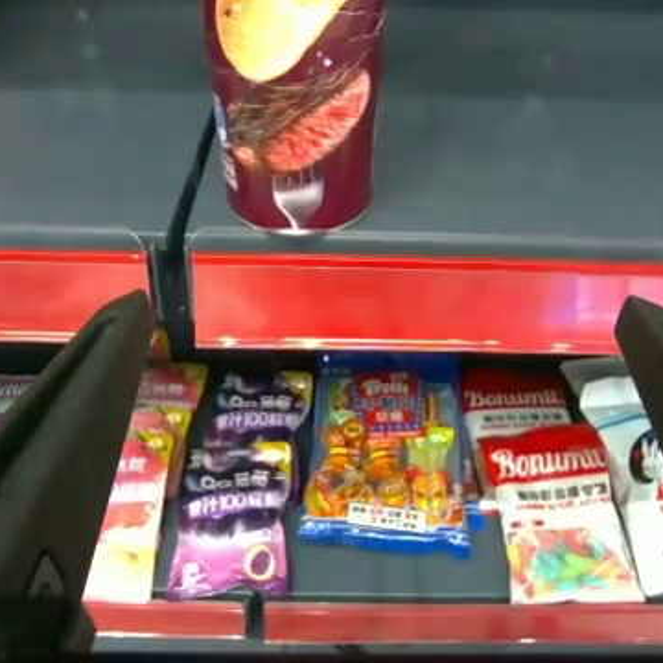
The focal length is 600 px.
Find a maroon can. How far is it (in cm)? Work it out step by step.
Location: (295, 111)
Edge pixels: (216, 116), (374, 116)
Apparent size = 374 - 216 = 158 px
Actual size ~ 5.9 cm
Depth = focal length * actual size / apparent size = 600 * 5.9 / 158 = 22.4 cm
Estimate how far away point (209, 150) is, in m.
0.306
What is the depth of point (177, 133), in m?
0.306
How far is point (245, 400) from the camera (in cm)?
66.9
